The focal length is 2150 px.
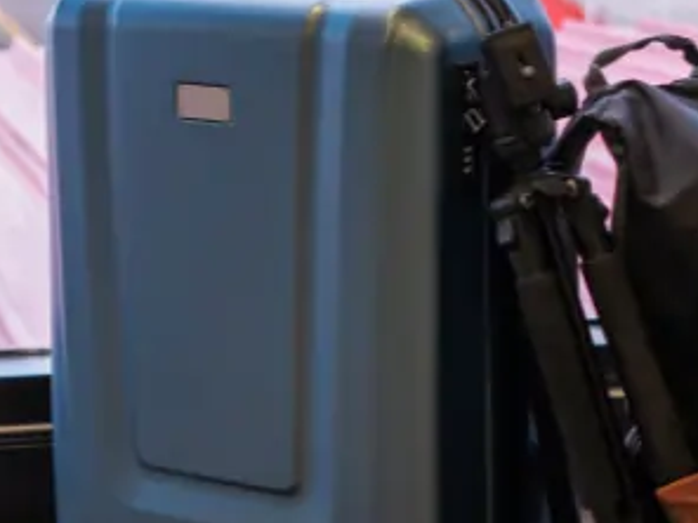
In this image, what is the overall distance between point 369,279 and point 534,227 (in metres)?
0.14

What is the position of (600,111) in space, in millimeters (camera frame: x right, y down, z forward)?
(194, -116, 1669)

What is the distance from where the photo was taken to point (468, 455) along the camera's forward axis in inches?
67.7

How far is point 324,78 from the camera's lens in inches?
66.2

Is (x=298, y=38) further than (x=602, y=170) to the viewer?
No

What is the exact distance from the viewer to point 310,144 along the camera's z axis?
170 cm

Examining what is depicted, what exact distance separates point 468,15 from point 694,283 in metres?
0.27

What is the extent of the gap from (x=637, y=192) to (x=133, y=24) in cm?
45

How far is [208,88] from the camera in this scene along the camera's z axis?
1.75m

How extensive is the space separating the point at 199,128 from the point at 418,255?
8.7 inches

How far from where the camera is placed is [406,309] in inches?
66.3

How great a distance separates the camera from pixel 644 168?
1.65 m

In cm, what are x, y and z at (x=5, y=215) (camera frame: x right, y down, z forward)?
(-97, -13, 605)

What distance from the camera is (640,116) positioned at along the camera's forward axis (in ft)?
5.47

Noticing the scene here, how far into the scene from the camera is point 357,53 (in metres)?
1.66

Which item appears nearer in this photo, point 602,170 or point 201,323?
point 201,323

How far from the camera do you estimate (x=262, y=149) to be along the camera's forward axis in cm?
173

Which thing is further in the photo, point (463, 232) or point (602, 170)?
point (602, 170)

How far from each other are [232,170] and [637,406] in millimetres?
379

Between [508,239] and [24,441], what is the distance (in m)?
0.70

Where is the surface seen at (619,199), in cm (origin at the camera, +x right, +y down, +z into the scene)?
(21, -5, 165)
